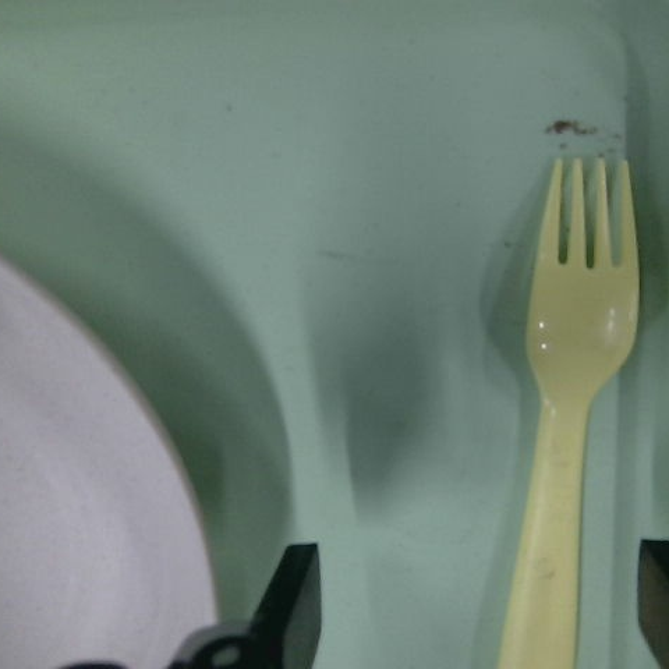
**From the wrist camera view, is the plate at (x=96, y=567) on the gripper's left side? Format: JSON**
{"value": true}

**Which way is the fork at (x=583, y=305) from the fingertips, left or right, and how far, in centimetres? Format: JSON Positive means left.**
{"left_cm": -2.4}

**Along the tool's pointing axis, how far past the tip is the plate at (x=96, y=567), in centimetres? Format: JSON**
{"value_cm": 0.6}

